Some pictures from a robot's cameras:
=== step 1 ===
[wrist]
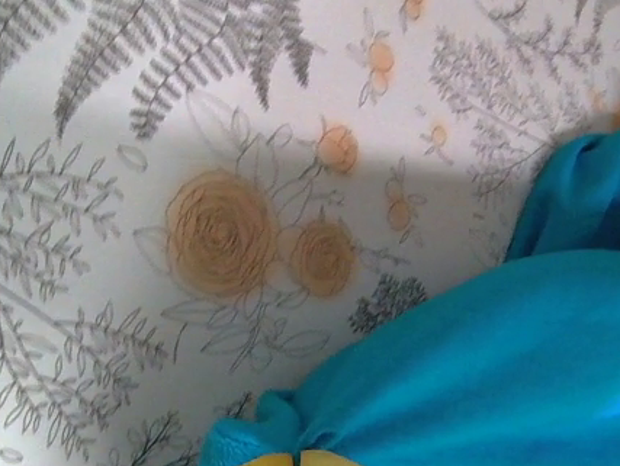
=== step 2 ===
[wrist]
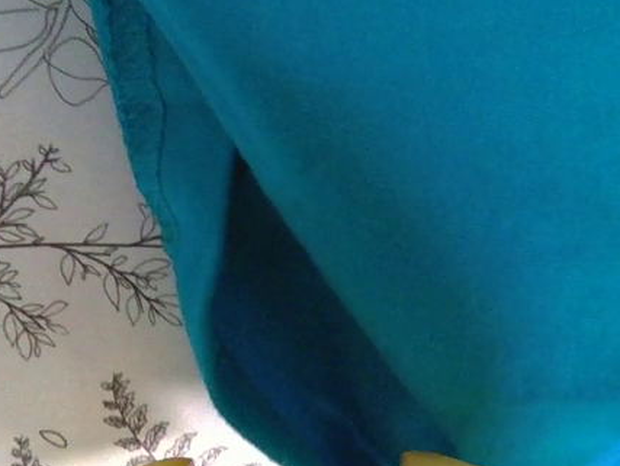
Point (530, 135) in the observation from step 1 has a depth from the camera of 28.9 cm.
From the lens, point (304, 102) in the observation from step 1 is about 19.9 cm away.
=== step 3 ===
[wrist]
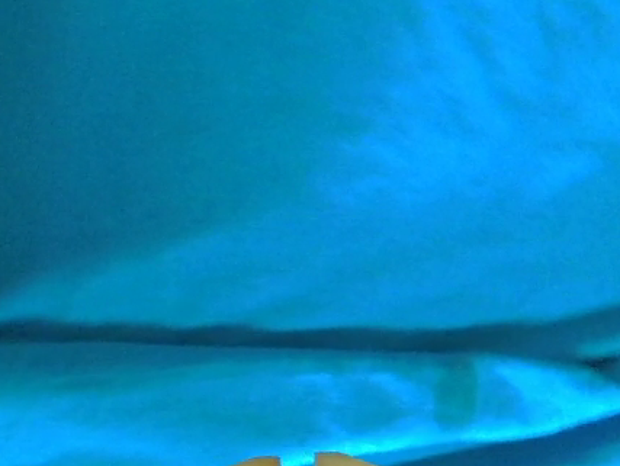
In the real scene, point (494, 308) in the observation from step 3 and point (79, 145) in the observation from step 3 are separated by 13.5 cm, point to point.
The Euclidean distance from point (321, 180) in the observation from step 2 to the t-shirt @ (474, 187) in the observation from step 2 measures 2.6 cm.
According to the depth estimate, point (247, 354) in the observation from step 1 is 17.9 cm from the camera.
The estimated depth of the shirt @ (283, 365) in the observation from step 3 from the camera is 14.9 cm.
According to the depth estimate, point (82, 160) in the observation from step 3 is 12.1 cm from the camera.
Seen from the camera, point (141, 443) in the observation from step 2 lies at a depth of 10.1 cm.
